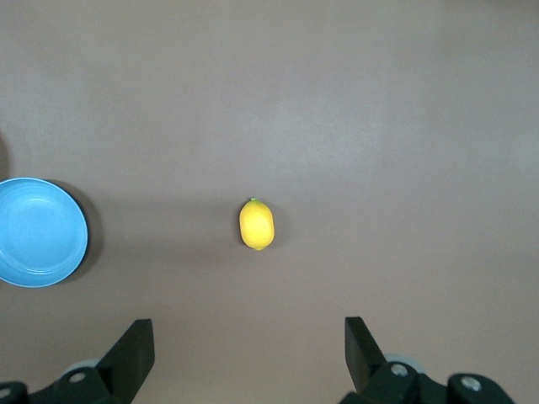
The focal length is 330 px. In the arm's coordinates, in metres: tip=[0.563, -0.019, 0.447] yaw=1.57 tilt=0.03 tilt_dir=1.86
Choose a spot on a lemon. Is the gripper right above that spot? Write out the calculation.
Lemon: at (257, 229)
Going straight down, the gripper lands at: (256, 214)
Error right in the image ~ 0.001 m
Error up in the image ~ -0.025 m
Image right, in the arm's axes = (cos(yaw), sin(yaw)) = (cos(1.57), sin(1.57)) = (0.001, 1.000)
Image up, in the arm's axes = (-sin(yaw), cos(yaw)) = (-1.000, 0.001)
Move = error right * image right + error up * image up = 0.001 * (0.001, 1.000) + (-0.025) * (-1.000, 0.001) = (0.025, 0.001) m
Goal = tip + move = (0.563, -0.019) + (0.025, 0.001) = (0.588, -0.018) m
Length of the move = sqrt(0.025**2 + 0.001**2) = 0.025 m
Lined up (within 0.02 m)? 0.025 >= 0.02, so no
